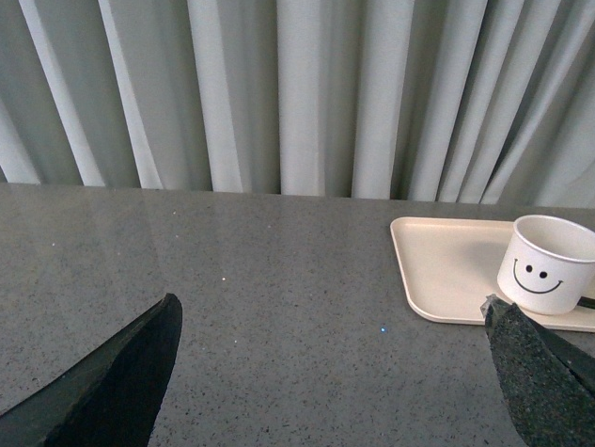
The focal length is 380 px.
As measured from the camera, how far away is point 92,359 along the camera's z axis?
0.237ft

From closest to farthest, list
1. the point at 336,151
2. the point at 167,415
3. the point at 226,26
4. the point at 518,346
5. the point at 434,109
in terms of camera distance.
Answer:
1. the point at 518,346
2. the point at 167,415
3. the point at 226,26
4. the point at 434,109
5. the point at 336,151

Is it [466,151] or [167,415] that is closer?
[167,415]

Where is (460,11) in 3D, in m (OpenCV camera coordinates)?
(0.221, -0.287, 0.509)

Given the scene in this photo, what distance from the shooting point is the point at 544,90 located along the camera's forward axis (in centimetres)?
56.4

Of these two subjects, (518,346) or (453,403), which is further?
(453,403)

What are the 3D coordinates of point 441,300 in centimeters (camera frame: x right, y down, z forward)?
(17.5, 9.4, 45.4)

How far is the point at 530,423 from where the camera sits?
82 millimetres

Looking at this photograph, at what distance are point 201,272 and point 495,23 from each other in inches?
20.52

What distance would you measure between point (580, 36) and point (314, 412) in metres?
0.594

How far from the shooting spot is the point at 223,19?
54.2 centimetres

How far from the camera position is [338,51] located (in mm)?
583

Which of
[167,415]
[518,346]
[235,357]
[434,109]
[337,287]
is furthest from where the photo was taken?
[434,109]

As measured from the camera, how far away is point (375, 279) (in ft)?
1.613

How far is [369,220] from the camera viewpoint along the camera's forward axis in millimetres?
633

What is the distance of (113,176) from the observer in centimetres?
73.9

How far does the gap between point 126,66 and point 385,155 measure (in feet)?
1.441

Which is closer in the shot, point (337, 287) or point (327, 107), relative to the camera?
point (337, 287)

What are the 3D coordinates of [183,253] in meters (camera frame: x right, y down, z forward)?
(-0.164, 0.043, 0.539)

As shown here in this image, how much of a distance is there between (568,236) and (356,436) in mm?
348

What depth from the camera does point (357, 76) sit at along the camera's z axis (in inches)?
23.93

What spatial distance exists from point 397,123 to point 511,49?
0.607 feet

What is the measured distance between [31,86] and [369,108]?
587mm
